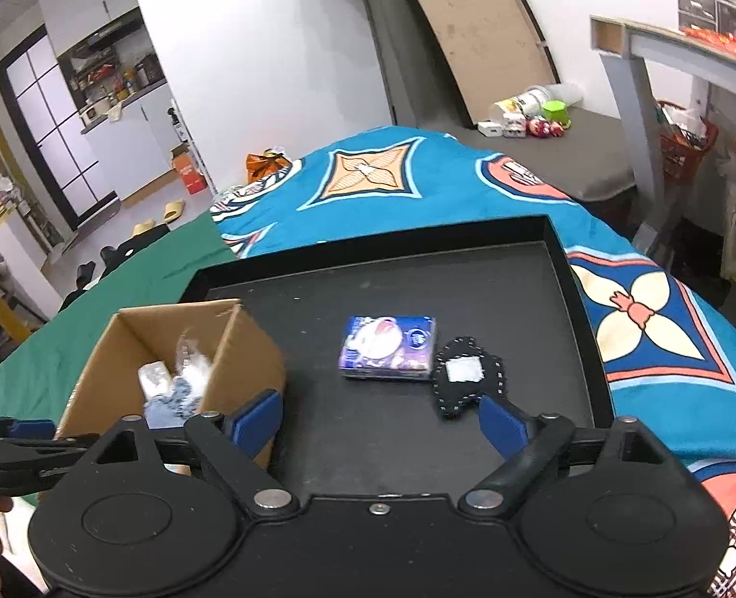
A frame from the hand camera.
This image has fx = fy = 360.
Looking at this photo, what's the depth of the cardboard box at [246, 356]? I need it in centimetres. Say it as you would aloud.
twenty-one centimetres
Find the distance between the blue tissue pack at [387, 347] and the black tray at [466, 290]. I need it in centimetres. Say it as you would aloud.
nine centimetres
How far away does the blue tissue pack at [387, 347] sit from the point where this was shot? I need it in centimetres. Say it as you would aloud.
twenty-five centimetres
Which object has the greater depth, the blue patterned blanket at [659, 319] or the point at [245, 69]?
the point at [245, 69]
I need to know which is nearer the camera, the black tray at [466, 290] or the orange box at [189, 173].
the black tray
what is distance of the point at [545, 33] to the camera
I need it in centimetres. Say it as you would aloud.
fifty-nine centimetres
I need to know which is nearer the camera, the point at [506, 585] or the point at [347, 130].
the point at [506, 585]
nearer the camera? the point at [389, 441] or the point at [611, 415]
the point at [611, 415]
